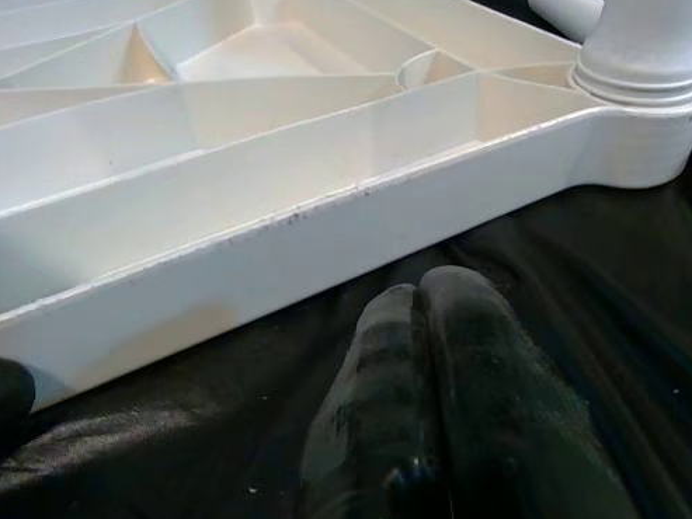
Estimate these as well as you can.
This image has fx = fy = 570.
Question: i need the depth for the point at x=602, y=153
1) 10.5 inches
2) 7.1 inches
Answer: 2

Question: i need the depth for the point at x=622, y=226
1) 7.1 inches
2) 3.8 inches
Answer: 1

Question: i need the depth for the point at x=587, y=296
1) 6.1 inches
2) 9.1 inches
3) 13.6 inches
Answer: 1

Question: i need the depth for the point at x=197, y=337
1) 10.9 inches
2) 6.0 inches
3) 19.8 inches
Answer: 2

